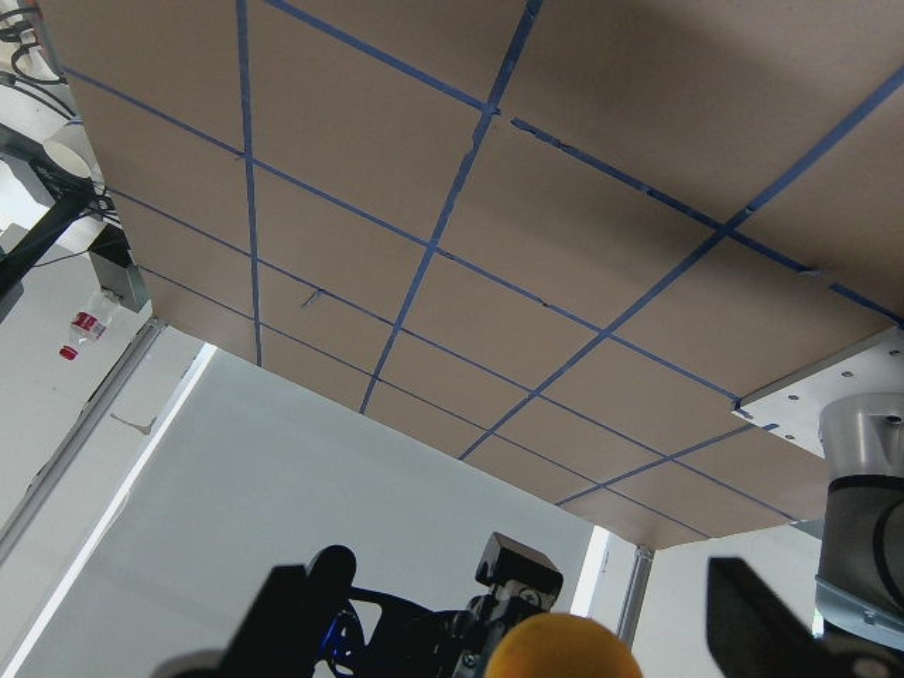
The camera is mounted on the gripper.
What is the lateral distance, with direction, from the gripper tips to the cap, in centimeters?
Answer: 2.4 cm to the right
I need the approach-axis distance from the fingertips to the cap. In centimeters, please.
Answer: 5.2 cm
